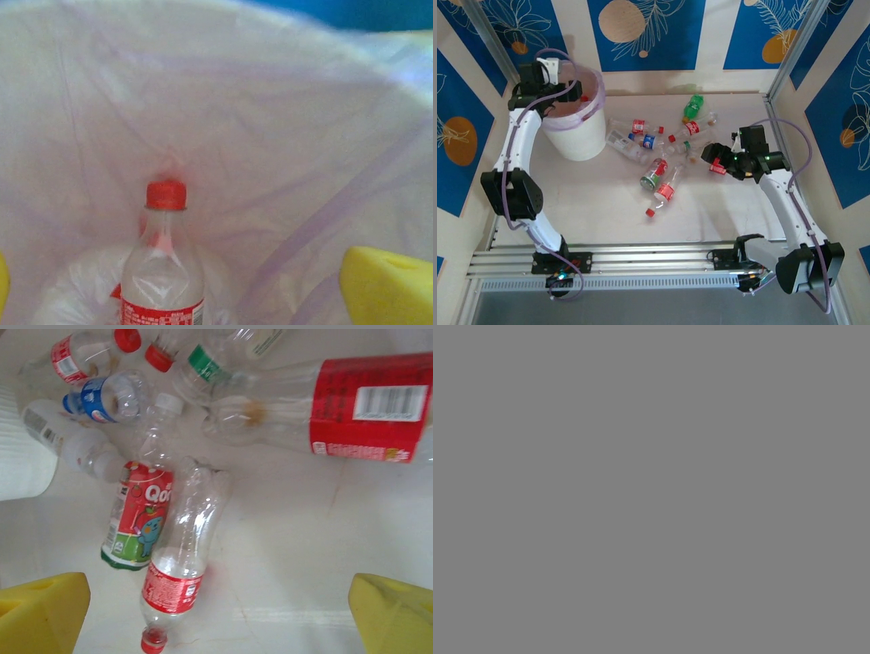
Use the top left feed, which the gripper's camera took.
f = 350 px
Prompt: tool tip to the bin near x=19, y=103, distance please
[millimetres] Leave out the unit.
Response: 122

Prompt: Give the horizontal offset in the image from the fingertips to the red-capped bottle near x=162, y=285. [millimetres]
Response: left by 7

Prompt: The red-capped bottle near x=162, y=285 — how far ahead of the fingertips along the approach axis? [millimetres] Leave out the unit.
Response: 103

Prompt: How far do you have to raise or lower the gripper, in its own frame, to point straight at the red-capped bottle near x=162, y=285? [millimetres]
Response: down by 124

